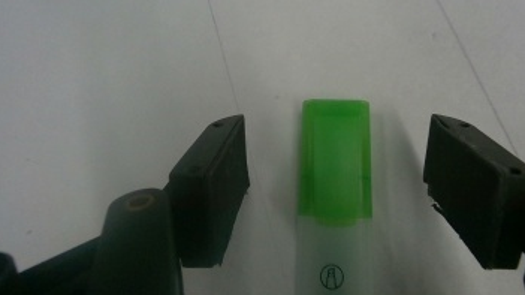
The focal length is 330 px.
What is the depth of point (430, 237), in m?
0.111
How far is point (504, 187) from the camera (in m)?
0.064
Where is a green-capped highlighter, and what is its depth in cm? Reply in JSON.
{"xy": [335, 183], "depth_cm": 10.2}
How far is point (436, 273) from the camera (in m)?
0.108
